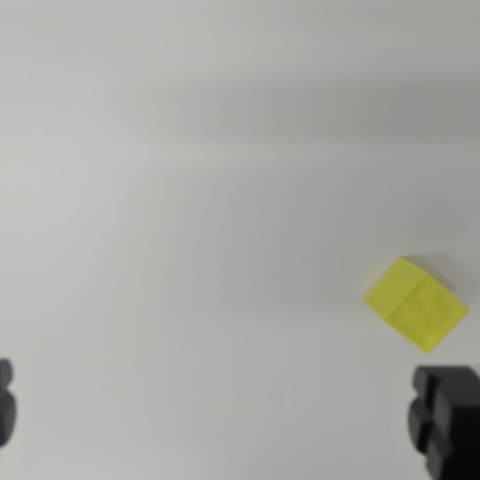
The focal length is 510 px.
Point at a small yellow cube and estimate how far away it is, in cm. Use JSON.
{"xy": [407, 297], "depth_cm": 43.2}
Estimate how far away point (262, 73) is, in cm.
43.6
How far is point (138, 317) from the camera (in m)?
0.483
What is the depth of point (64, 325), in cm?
48.2
